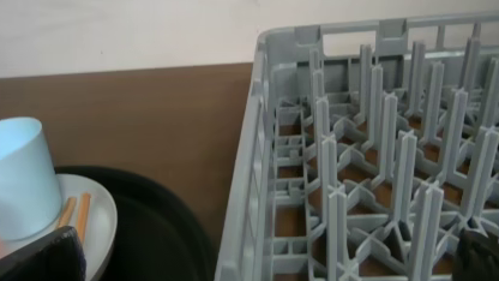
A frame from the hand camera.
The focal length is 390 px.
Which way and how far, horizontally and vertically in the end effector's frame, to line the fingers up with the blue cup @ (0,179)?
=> It's 20 cm to the left and 10 cm down in the gripper's frame.
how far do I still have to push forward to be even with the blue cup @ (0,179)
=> The blue cup @ (0,179) is 16 cm ahead.
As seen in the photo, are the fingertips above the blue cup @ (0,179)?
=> No.
